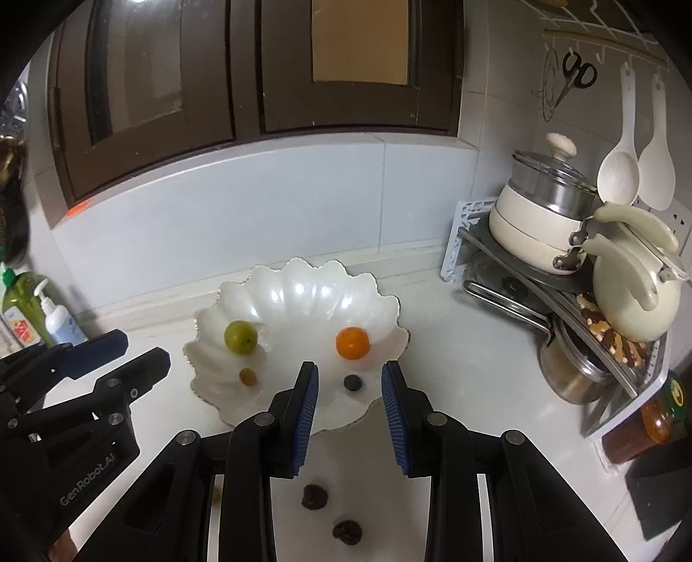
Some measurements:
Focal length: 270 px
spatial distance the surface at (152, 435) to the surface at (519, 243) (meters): 0.568
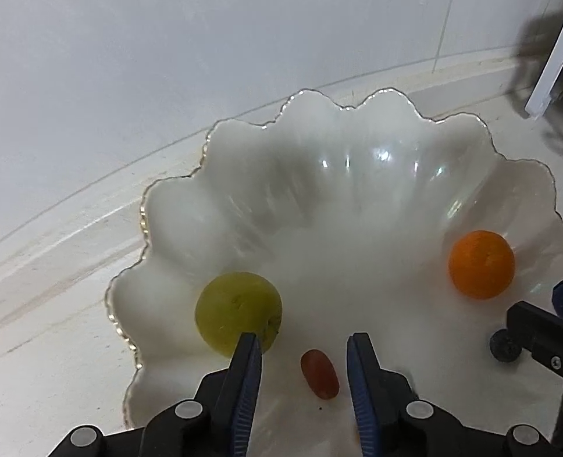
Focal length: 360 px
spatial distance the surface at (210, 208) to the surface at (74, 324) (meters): 0.139
